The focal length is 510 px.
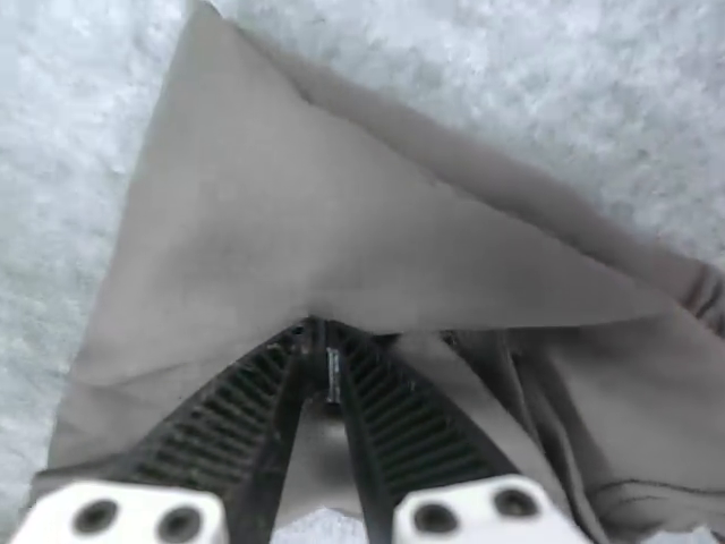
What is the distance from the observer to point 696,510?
0.14 m

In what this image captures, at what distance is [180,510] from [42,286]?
0.10m

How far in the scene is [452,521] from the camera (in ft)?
0.24

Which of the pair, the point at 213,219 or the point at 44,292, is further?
the point at 44,292

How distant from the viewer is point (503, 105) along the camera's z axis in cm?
11.0

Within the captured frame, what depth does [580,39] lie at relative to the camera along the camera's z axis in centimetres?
10.2

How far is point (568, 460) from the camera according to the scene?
13.5 cm

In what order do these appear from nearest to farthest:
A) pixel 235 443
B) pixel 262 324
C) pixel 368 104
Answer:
pixel 235 443 < pixel 368 104 < pixel 262 324

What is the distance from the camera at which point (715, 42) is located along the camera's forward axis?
0.331 feet

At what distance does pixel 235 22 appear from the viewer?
104 millimetres

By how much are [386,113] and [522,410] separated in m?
0.08

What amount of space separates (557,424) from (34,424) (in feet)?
0.54

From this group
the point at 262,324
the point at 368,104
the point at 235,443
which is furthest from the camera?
the point at 262,324

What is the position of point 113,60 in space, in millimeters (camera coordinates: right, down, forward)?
(-51, -43, 109)

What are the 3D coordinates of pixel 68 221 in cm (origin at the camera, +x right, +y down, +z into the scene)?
(-7.2, -1.1, 13.0)

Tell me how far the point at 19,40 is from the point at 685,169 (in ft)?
0.48

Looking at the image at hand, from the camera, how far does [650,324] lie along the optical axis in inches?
4.77

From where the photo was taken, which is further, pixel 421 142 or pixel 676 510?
pixel 676 510

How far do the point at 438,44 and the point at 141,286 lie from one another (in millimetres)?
90

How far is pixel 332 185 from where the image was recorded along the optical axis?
0.374 ft

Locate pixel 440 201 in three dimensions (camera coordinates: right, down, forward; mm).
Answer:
(19, -14, 114)

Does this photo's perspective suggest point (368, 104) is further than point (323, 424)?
No
